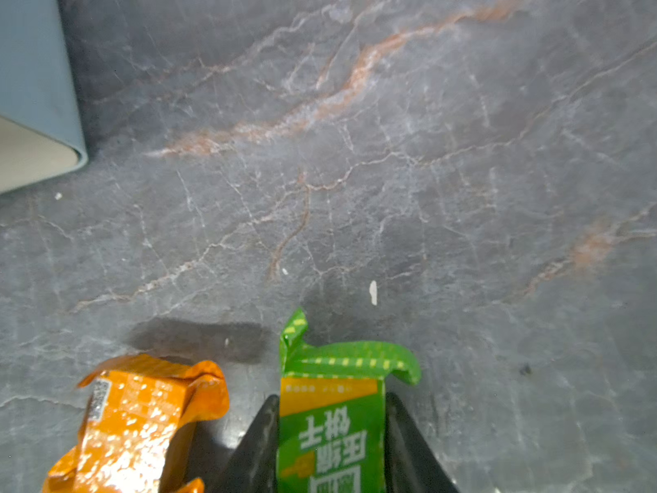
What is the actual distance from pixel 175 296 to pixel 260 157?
6.5cm

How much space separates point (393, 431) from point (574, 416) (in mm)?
78

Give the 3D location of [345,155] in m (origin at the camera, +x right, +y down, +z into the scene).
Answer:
(0.007, -0.036, 0.115)

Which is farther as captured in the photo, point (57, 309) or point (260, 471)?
point (57, 309)

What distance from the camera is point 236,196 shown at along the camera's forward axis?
0.385ft

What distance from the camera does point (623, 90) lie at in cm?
10.9

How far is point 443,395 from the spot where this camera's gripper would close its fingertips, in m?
0.044

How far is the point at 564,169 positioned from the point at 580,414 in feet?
0.285

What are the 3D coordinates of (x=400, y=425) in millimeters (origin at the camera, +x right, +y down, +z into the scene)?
(20, 46, 77)

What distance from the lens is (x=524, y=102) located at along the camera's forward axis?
11.2 centimetres

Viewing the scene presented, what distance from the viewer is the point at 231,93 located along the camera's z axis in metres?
0.121

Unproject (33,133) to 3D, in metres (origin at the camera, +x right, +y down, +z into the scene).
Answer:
(-0.102, -0.037, 0.096)

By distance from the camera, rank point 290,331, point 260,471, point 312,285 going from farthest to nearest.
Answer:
point 312,285 > point 290,331 > point 260,471

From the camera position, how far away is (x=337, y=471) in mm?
80

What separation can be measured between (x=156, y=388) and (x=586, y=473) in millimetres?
156

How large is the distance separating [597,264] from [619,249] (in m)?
0.010

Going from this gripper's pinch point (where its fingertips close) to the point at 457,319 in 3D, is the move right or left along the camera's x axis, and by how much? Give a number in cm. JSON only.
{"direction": "right", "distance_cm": 4.9}

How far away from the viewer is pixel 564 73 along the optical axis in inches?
4.38

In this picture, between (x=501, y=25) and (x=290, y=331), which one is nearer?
(x=290, y=331)

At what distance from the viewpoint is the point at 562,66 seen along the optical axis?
0.366 feet

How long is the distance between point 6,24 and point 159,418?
13.7 centimetres

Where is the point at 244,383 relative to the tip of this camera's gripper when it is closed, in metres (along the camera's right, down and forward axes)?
(-0.035, 0.001, 0.015)

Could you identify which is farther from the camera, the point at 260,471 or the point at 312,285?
the point at 312,285

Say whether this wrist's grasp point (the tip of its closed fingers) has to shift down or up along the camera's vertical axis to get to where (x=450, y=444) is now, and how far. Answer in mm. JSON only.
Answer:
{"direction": "down", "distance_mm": 19}

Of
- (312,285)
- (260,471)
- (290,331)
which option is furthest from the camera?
(312,285)

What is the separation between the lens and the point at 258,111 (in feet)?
0.393

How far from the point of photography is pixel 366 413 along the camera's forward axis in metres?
0.080
